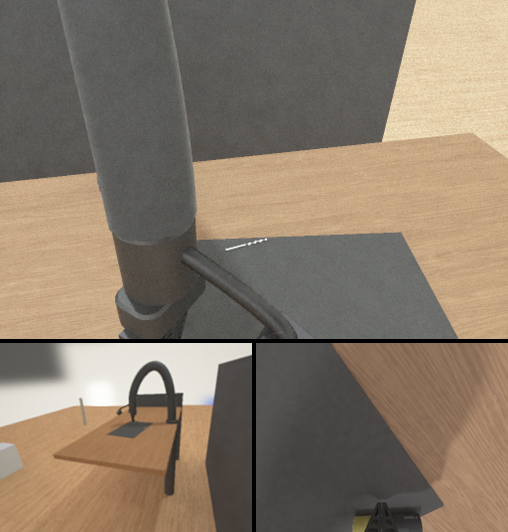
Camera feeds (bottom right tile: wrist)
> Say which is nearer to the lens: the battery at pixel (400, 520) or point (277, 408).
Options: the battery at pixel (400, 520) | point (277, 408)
point (277, 408)
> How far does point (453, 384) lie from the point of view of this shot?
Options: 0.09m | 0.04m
0.09m
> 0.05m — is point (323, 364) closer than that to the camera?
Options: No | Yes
No
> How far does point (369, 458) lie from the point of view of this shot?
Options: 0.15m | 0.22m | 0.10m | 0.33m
0.10m
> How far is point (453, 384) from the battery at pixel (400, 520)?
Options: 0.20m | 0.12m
0.12m
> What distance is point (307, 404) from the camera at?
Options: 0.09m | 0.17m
0.09m
